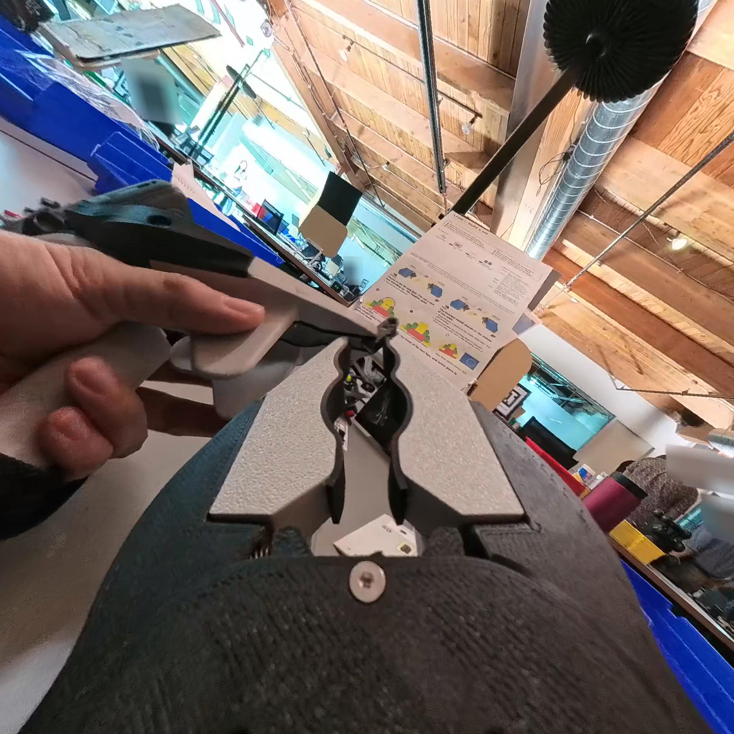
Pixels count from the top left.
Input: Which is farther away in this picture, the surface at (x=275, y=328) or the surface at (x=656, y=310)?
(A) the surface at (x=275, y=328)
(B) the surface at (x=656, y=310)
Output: (B)
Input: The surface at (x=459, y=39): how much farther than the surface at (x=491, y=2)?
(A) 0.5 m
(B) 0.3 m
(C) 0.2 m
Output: (A)
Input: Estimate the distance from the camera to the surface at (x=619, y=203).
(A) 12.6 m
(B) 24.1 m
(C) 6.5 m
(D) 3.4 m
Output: (D)
